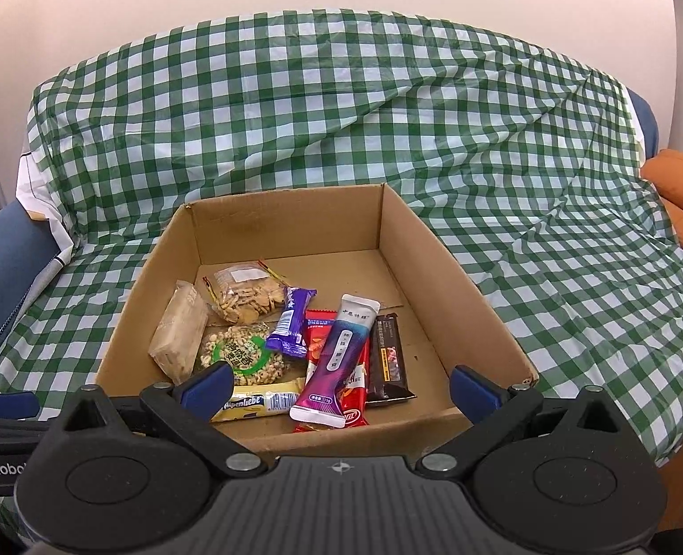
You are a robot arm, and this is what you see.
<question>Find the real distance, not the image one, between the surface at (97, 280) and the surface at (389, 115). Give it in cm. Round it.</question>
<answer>64 centimeters</answer>
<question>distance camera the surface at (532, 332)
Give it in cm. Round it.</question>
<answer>39 centimeters</answer>
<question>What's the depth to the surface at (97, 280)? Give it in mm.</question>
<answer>472 millimeters</answer>
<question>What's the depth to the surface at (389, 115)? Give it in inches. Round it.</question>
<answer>25 inches</answer>
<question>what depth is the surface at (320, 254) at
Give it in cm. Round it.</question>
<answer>49 centimeters</answer>
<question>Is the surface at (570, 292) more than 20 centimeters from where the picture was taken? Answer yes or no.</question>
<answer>yes</answer>
